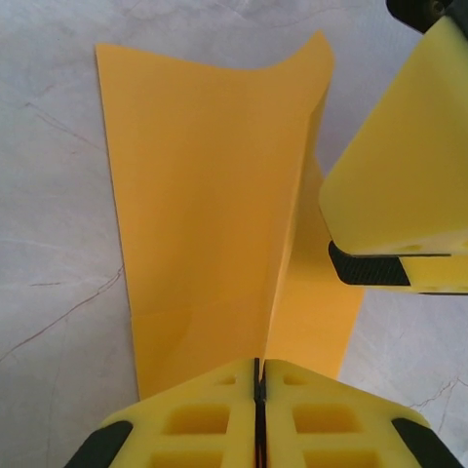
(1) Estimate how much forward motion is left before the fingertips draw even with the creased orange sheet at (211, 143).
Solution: 79 mm
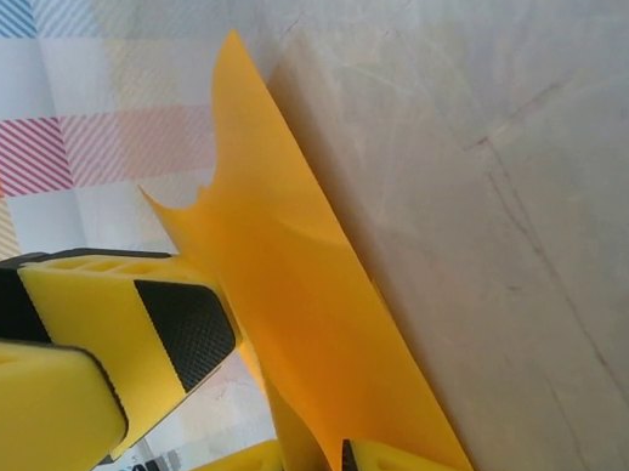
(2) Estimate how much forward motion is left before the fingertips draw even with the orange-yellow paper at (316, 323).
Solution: 16 mm
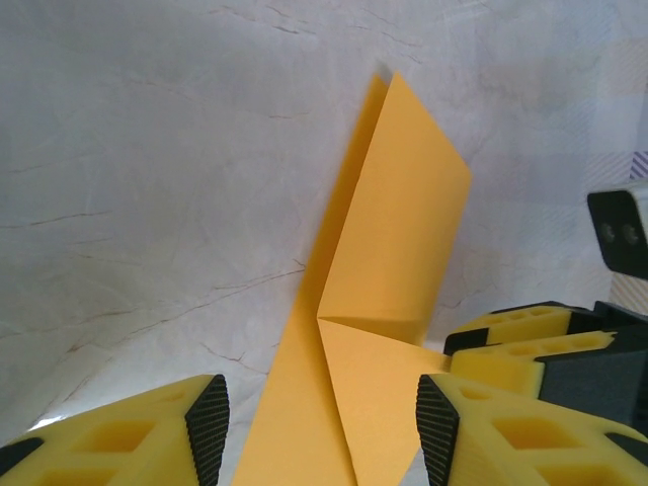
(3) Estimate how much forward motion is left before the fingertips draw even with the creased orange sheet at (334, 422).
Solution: 50 mm
